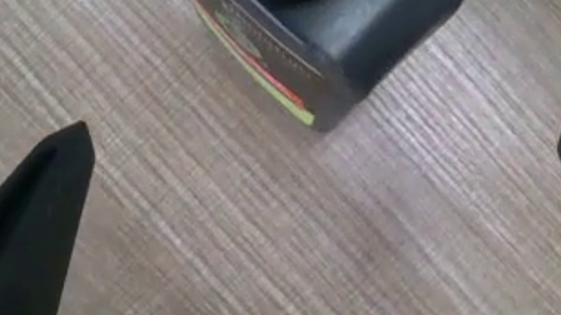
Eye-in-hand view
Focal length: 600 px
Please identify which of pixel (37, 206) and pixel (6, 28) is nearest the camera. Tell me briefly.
Should be pixel (37, 206).
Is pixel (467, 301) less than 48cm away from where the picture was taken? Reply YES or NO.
YES
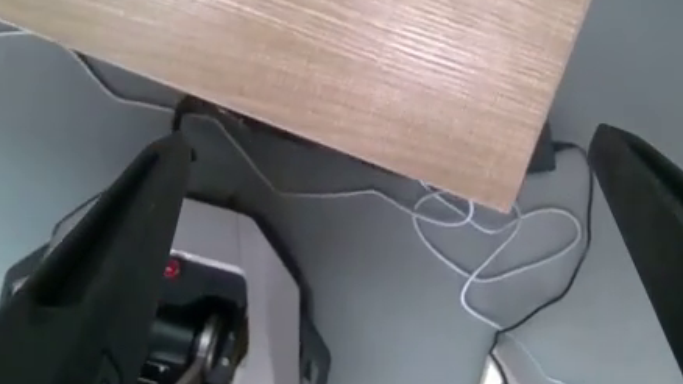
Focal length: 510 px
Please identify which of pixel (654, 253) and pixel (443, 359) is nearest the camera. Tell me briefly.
Should be pixel (654, 253).
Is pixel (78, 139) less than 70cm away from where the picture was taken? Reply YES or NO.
NO
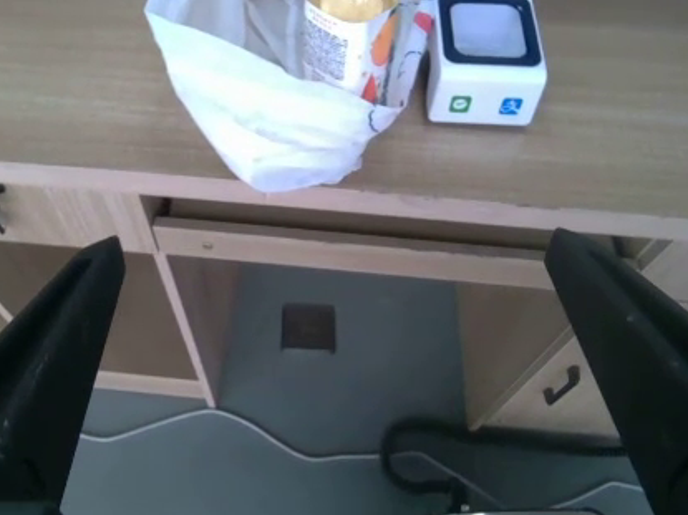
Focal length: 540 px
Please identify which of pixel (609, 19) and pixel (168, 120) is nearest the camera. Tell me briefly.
Should be pixel (168, 120).
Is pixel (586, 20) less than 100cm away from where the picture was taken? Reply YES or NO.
YES
